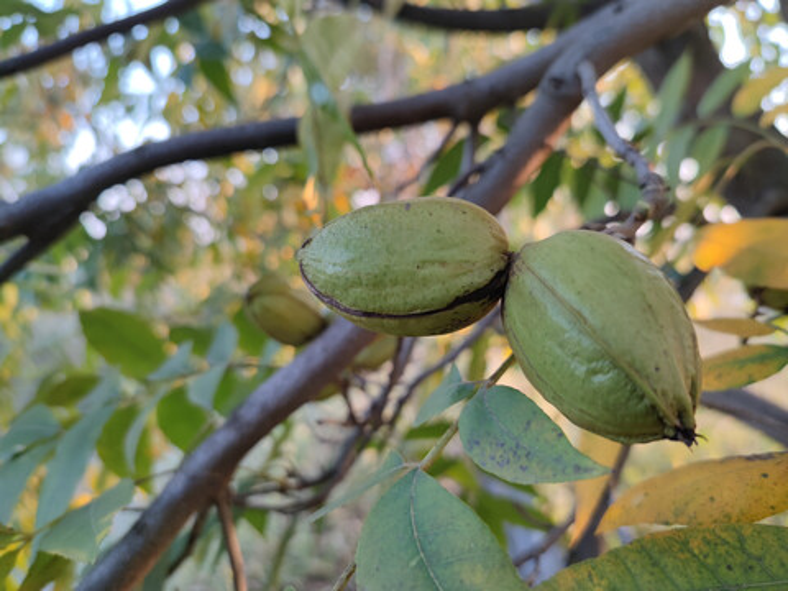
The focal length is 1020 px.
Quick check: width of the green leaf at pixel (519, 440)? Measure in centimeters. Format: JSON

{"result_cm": 1.6}

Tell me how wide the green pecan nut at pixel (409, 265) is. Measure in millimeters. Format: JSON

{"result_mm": 29}

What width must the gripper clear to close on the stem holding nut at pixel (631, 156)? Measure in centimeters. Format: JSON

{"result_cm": 0.4}

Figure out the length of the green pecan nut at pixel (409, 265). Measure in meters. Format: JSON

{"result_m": 0.045}

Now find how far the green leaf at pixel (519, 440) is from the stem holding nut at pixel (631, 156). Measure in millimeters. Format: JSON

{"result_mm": 80}

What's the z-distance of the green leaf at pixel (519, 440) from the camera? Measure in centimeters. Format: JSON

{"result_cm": 20.9}

